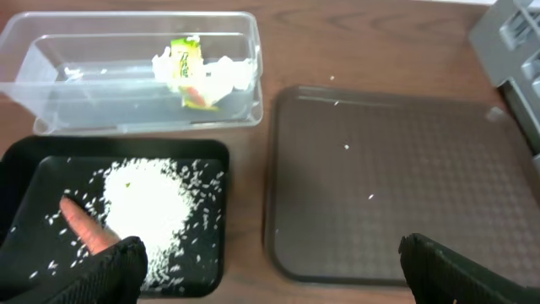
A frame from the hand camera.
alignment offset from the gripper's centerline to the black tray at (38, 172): 0.31 meters left, 0.11 meters down.
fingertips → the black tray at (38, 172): 0.41 meters.
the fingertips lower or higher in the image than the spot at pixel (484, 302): Higher.
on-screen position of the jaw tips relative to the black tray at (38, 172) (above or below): Below.
